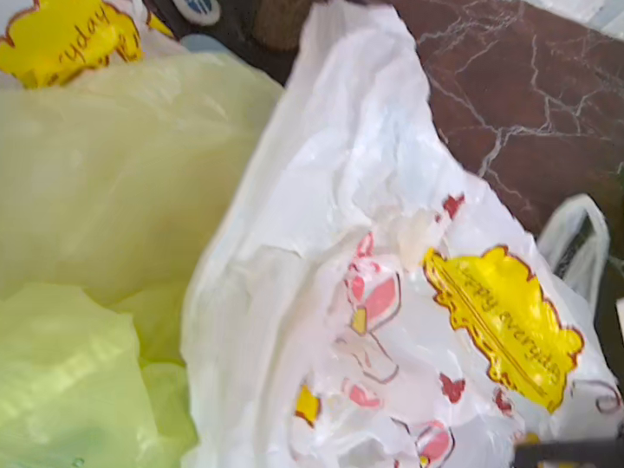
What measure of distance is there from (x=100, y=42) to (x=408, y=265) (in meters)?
0.160

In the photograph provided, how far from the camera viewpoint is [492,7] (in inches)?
19.92

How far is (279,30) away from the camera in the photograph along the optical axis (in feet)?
1.358

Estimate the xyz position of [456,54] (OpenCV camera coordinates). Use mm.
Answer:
(121, -137, 477)

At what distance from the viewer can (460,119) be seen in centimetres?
45.4

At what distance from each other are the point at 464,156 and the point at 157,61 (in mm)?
248

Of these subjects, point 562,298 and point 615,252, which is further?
point 615,252

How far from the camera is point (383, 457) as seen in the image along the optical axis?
0.787ft

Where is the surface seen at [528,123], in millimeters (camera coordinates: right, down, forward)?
(180, -85, 469)

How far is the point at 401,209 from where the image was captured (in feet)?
0.890

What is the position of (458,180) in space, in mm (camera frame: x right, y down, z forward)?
(75, -25, 289)

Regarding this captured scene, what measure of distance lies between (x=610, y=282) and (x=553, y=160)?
104 mm

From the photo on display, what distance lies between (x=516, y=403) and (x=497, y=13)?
34.3 cm

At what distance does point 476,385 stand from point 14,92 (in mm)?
247

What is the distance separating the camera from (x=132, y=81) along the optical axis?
0.272 metres

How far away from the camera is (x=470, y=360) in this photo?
11.54 inches

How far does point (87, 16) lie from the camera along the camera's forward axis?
0.259m

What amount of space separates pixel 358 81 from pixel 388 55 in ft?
0.065

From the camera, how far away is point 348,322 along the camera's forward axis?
0.839 feet

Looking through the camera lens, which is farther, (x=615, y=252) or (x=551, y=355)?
(x=615, y=252)
